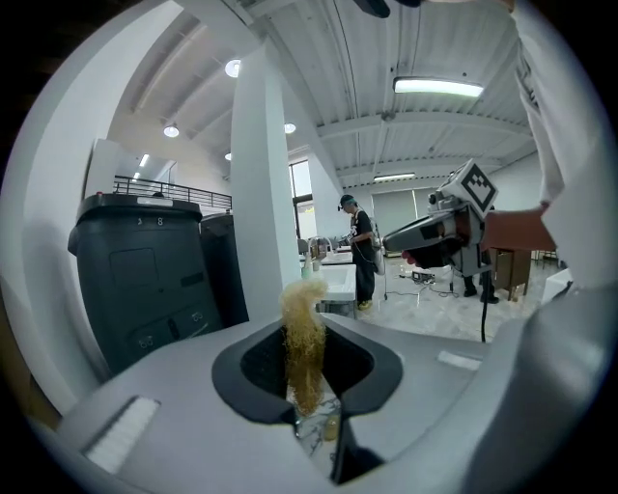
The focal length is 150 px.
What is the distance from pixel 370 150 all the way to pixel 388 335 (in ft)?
12.664

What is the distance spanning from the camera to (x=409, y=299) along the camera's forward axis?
195.2 centimetres

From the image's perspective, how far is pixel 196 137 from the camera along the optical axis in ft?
10.782

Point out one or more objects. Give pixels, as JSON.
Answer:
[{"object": "scrubber", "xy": [301, 310]}]

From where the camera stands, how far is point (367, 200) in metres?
4.638

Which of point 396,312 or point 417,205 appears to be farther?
point 417,205

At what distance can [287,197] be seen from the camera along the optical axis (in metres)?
0.695

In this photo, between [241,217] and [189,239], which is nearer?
[189,239]

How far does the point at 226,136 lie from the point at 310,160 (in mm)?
2968

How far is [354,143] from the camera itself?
2.569 metres

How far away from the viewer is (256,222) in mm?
615

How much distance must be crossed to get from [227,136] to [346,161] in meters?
3.740

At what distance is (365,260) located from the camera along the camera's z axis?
185.1cm

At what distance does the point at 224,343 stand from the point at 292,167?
6189mm

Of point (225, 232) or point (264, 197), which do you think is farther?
point (225, 232)

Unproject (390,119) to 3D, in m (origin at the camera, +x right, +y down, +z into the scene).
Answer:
(1.105, -1.644, 1.384)

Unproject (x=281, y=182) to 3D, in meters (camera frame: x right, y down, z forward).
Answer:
(-0.115, -0.293, 0.653)

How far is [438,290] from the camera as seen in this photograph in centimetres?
193.4
